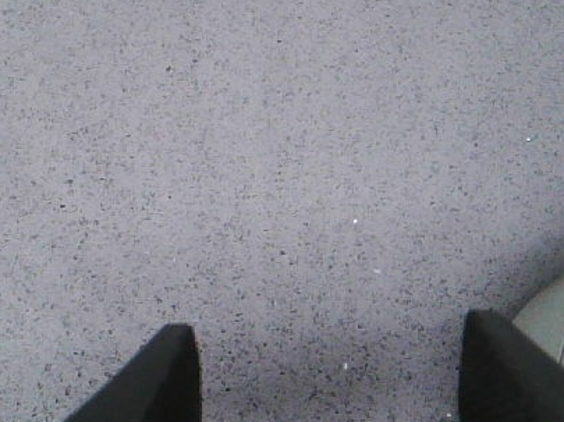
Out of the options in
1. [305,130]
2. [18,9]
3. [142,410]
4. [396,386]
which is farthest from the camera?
[18,9]

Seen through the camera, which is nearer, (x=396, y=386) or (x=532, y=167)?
(x=396, y=386)

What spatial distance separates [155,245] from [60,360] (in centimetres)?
8.4

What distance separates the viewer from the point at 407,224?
0.448m

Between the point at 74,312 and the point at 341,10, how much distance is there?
0.942ft

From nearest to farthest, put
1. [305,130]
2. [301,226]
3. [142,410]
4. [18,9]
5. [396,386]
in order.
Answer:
[142,410] < [396,386] < [301,226] < [305,130] < [18,9]

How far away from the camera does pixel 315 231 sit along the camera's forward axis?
44.4 centimetres

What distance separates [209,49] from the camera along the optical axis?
19.66 inches

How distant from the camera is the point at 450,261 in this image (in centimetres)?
43.8

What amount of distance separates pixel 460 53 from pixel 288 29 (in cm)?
12.9

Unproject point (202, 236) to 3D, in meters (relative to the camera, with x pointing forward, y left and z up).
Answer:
(0.441, 0.050, -0.016)

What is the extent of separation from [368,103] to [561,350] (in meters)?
0.253

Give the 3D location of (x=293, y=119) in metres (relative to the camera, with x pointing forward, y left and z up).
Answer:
(0.478, -0.008, 0.064)

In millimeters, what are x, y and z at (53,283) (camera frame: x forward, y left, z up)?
(427, 136, -43)

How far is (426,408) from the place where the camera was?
40.1 cm

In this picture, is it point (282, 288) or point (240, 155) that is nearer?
point (282, 288)

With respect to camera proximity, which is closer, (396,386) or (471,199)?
(396,386)

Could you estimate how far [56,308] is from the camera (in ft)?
1.382

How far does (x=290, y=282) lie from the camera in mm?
430

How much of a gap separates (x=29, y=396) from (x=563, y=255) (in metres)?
0.333

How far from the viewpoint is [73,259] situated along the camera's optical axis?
1.423 ft

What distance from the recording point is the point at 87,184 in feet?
1.489

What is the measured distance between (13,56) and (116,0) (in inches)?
3.26
